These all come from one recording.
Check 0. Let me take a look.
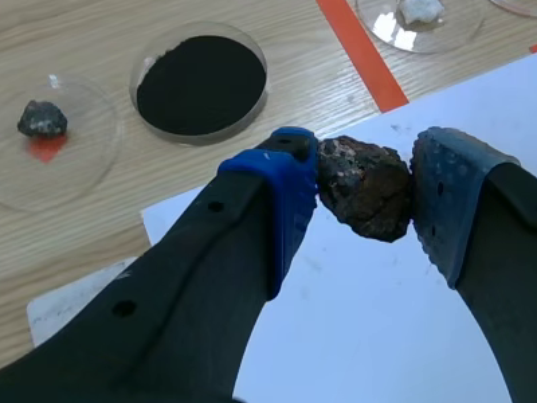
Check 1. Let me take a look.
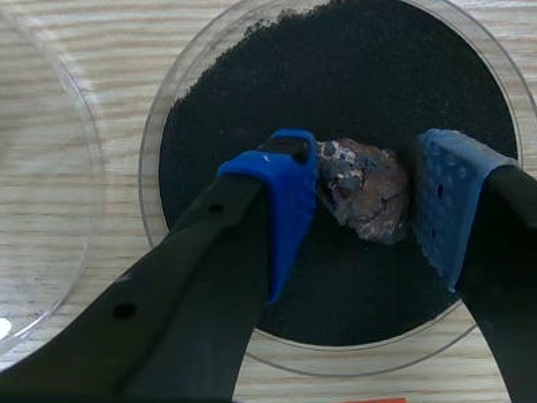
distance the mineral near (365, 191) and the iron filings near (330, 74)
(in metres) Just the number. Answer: 0.033
